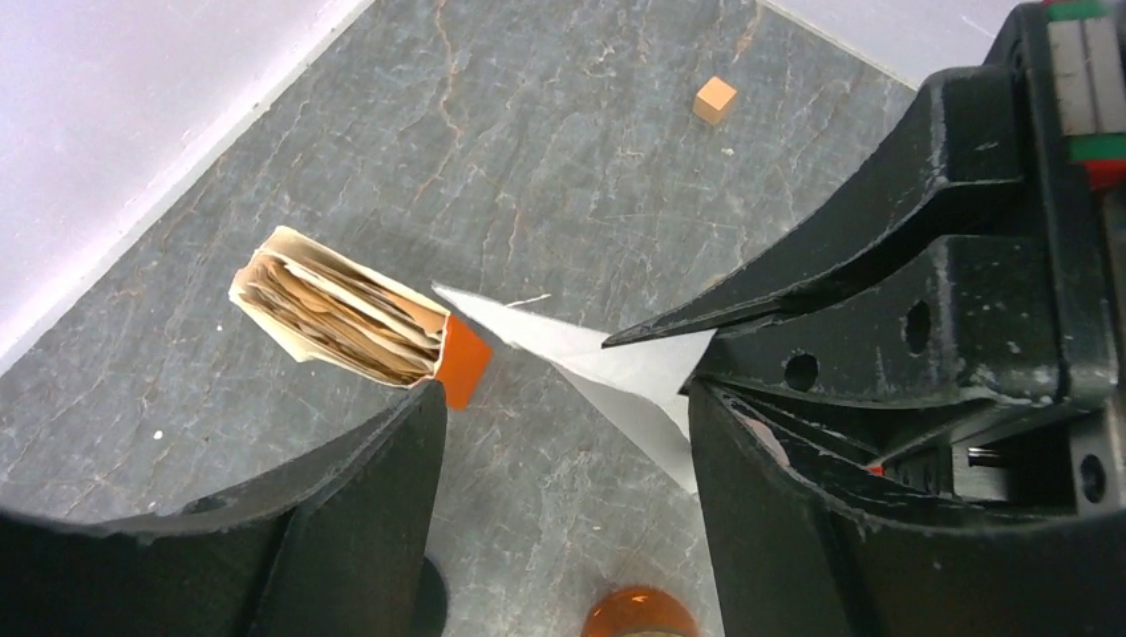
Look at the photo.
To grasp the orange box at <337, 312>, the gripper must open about 6.2 centimetres.
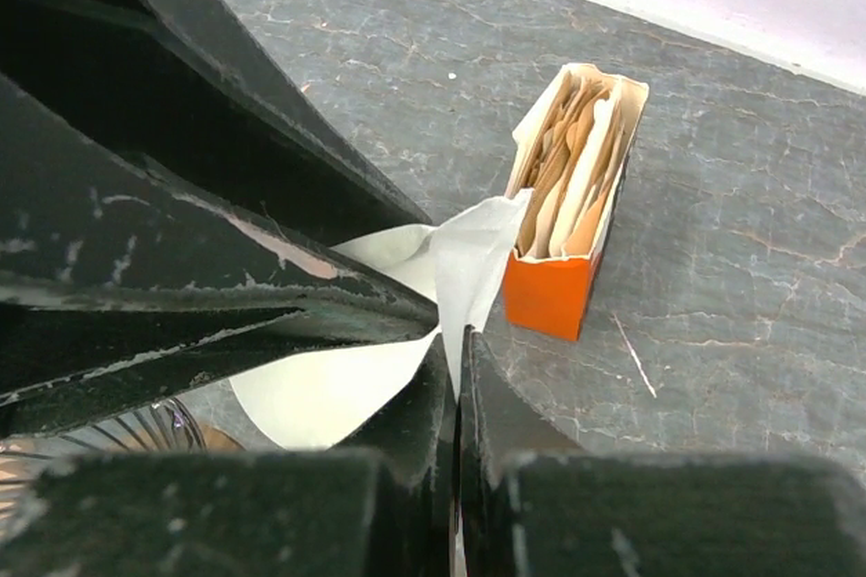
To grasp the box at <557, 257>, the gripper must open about 6.2 centimetres.
